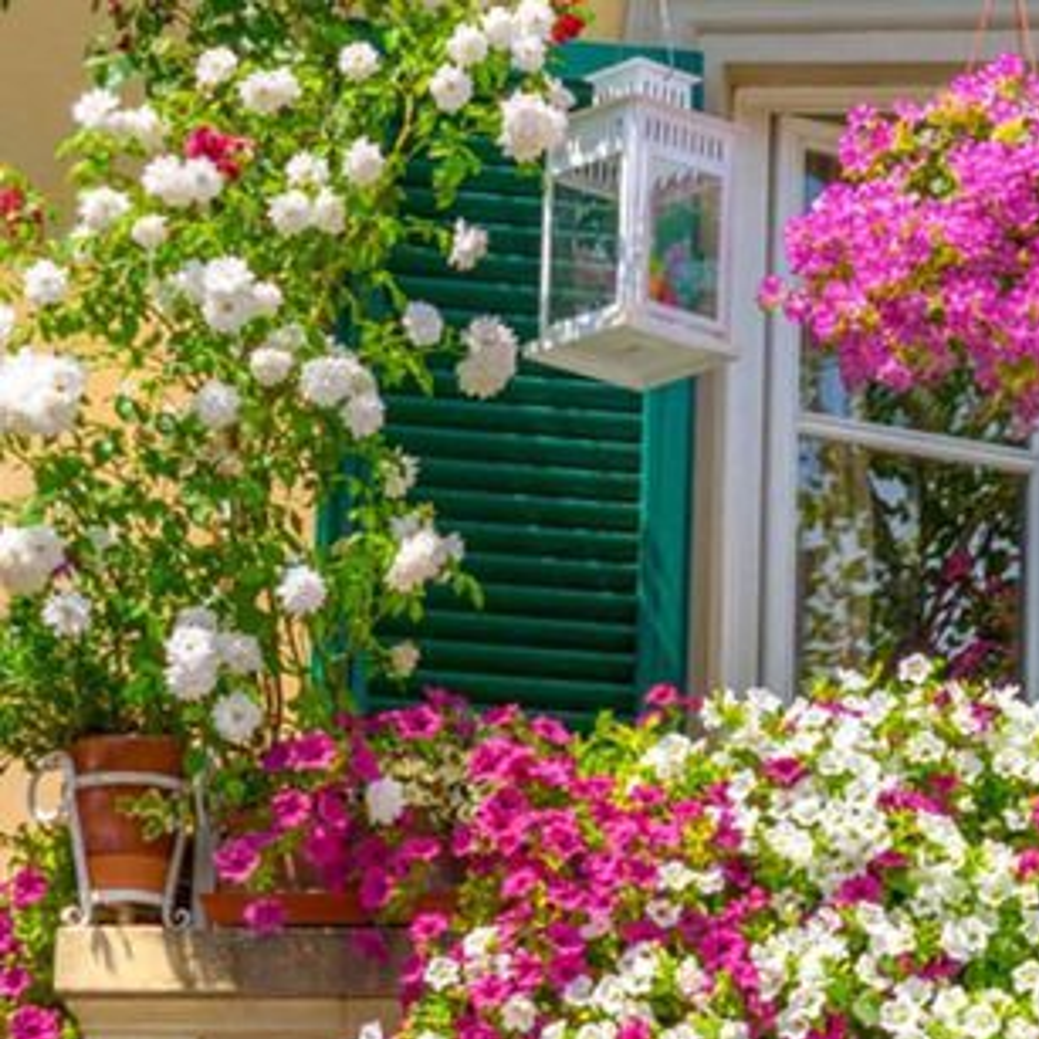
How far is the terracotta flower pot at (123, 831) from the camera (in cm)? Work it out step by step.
Edge pixels: (126, 734), (127, 903)
Real span ~ 27.7 cm
Apparent span = sqrt((127 - 126)**2 + (903 - 734)**2) = 169 px
Focal length ~ 4870 px
Depth = focal length * real span / apparent span = 4870 * 27.7 / 169 = 798.2 cm
